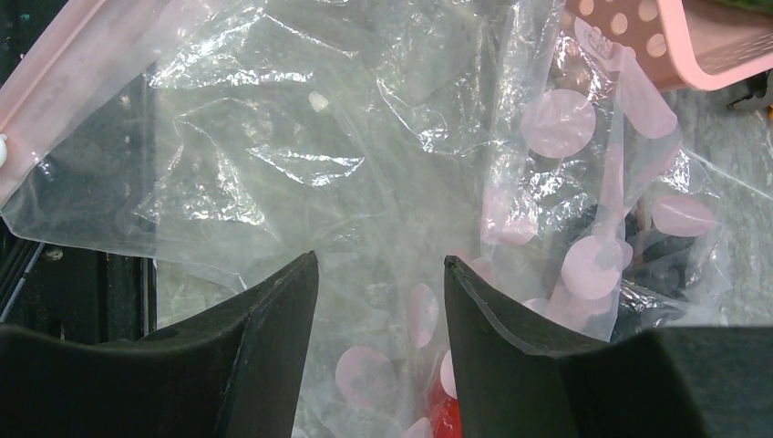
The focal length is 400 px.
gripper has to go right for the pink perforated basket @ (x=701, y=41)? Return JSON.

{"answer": true}

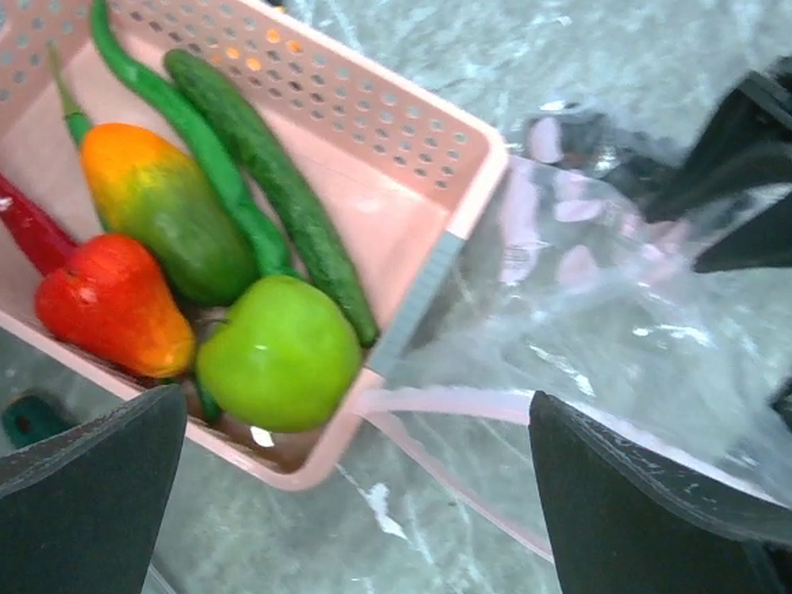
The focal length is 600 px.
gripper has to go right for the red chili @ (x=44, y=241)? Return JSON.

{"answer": false}

